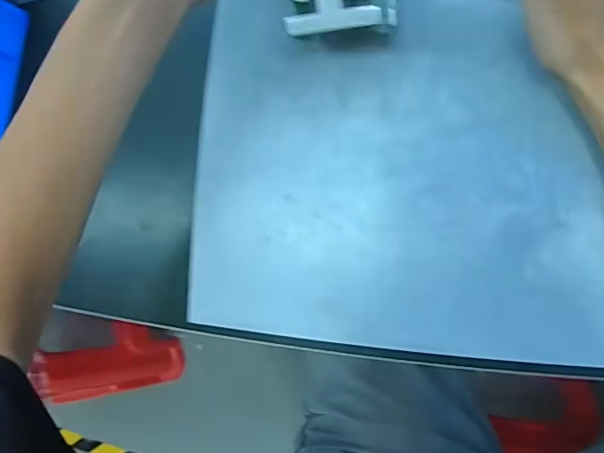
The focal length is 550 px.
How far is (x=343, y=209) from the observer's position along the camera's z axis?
332 mm

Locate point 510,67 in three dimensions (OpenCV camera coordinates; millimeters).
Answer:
(123, -96, 299)

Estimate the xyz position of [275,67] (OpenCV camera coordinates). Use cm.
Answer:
(-1.8, -10.5, 35.1)

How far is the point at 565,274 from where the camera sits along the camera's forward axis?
285mm

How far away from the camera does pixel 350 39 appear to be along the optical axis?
333 mm

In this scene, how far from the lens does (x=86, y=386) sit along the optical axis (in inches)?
42.13

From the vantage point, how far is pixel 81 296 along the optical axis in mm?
422

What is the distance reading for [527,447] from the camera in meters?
0.575

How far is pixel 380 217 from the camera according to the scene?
1.061 feet

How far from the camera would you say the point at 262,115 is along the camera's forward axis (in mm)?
354

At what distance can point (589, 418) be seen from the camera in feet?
2.334

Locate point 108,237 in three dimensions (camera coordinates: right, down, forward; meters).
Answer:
(-0.156, 0.008, 0.419)
